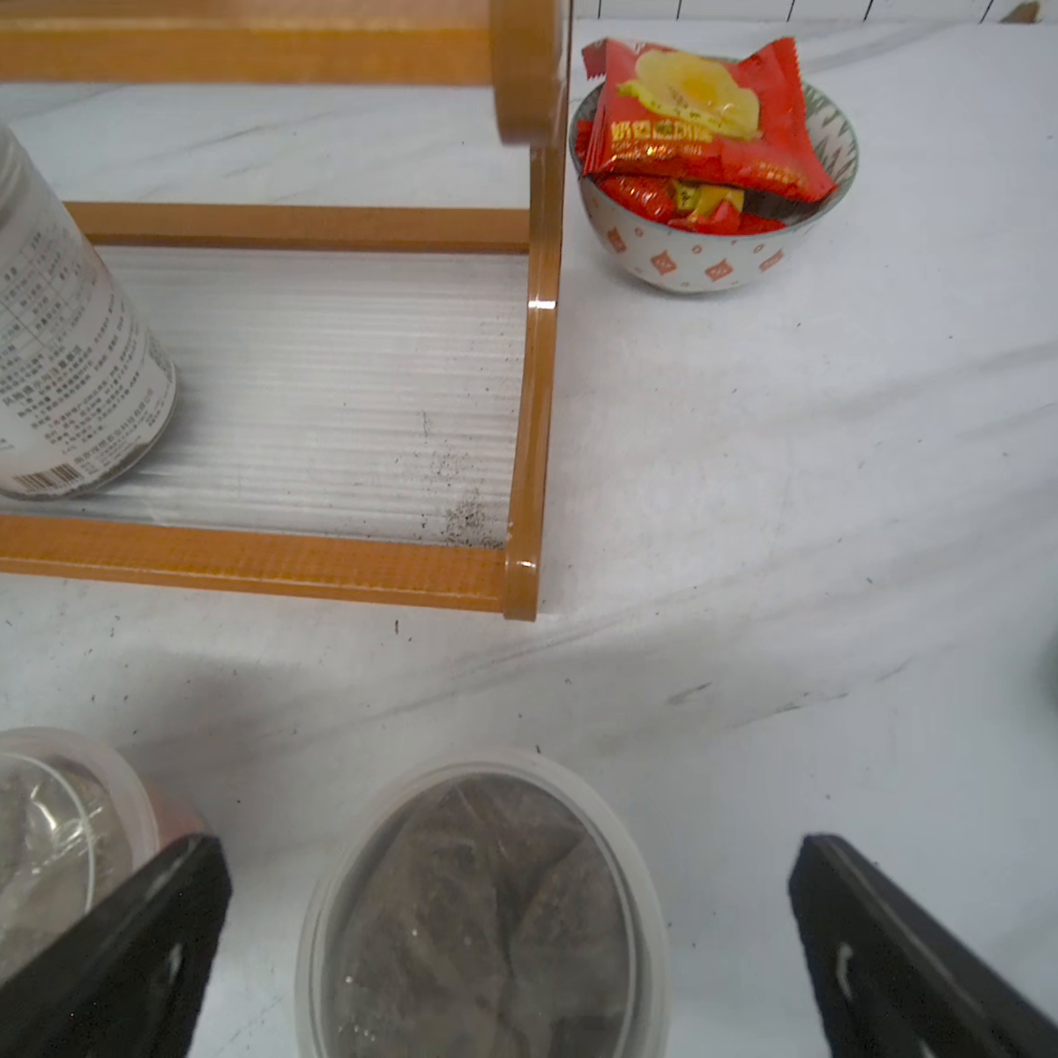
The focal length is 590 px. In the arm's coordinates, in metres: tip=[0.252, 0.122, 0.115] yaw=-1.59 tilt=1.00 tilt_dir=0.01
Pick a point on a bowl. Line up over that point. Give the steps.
Bowl: at (687, 262)
Going straight down, the gripper lands at: (520, 877)
Error right in the picture ≈ 0.068 m
Error up in the picture ≈ 0.210 m
Picture right, in the arm's axes = (cos(yaw), sin(yaw)) = (cos(-1.59), sin(-1.59)) = (-0.019, -1.000)
Picture up, in the arm's axes = (-sin(yaw), cos(yaw)) = (1.000, -0.019)
Move = error right * picture right + error up * picture up = 0.068 * (-0.019, -1.000) + 0.210 * (1.000, -0.019) = (0.209, -0.072) m
Goal = tip + move = (0.252, 0.122) + (0.209, -0.072) = (0.461, 0.050) m
Distance to move = sqrt(0.209^2 + (-0.072)^2) = 0.221 m
Lined up to begin with (within 0.02 m)? 0.221 >= 0.02, so no
